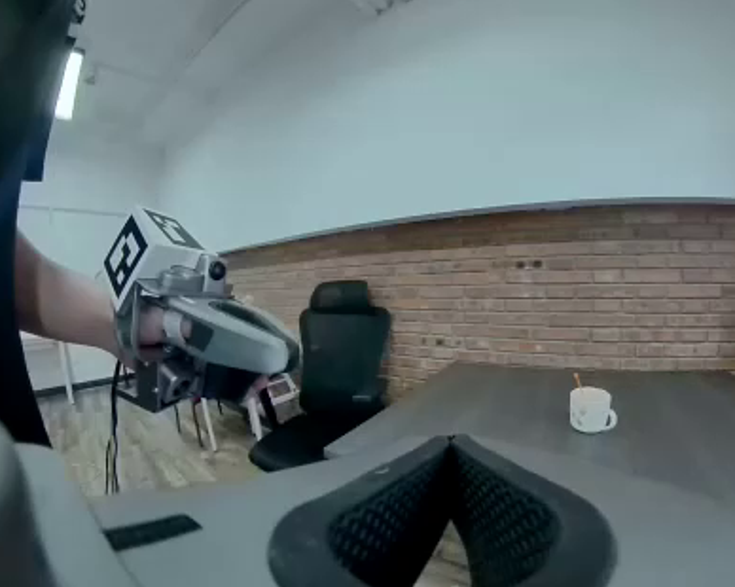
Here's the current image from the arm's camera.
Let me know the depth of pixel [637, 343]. Roughly 769mm from the viewpoint.
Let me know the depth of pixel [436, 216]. Roughly 1208mm from the viewpoint.
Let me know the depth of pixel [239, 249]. Roughly 2205mm from the viewpoint.
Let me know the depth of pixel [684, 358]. Roughly 639mm from the viewpoint.
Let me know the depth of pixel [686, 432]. Roughly 352mm from the viewpoint.
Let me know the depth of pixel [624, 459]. Roughly 374mm from the viewpoint.
